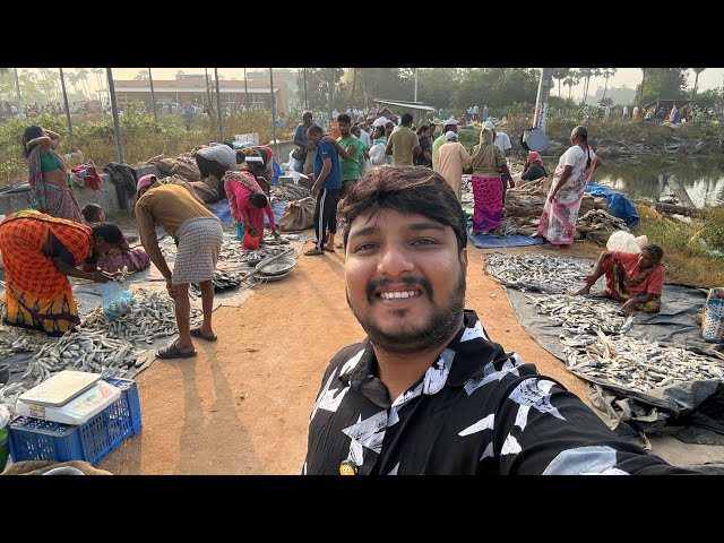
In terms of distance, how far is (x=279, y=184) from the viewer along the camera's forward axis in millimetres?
12773

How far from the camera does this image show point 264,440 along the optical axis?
12.0ft

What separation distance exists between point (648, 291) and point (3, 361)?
6954 mm

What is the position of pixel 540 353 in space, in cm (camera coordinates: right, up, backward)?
(186, -86, -496)

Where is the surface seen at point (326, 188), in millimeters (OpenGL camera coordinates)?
(-569, 1327, -7574)

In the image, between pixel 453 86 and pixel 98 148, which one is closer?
pixel 98 148

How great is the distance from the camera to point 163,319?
217 inches

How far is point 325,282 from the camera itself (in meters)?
6.84

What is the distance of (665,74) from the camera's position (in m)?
48.4

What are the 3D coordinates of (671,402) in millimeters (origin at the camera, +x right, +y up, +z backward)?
(2417, -1021, -3707)

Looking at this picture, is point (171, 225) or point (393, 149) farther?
point (393, 149)

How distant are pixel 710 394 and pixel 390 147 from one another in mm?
6860

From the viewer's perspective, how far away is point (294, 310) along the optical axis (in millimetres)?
5984

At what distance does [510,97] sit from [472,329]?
149ft

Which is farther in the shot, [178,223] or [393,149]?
[393,149]

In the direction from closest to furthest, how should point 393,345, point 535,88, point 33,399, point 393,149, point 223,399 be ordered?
point 393,345, point 33,399, point 223,399, point 393,149, point 535,88

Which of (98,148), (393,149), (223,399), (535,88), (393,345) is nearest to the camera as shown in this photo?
(393,345)

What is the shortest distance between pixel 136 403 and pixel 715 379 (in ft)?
15.4

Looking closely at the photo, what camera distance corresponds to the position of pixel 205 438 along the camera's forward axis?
3676 millimetres

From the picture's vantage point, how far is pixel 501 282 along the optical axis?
271 inches

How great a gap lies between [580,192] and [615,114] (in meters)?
39.5

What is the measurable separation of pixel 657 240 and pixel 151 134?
14.1 metres

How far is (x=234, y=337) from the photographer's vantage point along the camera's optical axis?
5.27 m
